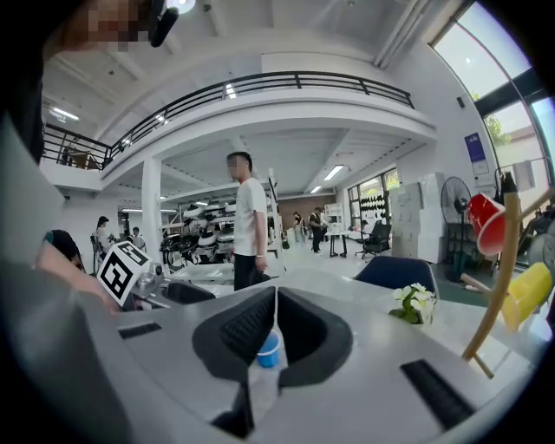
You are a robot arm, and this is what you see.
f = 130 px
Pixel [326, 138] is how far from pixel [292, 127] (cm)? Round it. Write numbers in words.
One hundred twelve centimetres

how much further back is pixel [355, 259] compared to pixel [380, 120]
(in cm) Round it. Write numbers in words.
One hundred ninety-two centimetres

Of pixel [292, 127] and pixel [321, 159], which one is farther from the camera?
Pixel [321, 159]

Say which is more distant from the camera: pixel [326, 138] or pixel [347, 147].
Pixel [347, 147]

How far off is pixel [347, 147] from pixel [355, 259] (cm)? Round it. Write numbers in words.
Two hundred ninety-six centimetres

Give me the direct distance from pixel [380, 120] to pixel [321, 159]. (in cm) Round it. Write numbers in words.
One hundred ninety-nine centimetres

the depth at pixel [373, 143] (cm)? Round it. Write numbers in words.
Two hundred forty-two centimetres

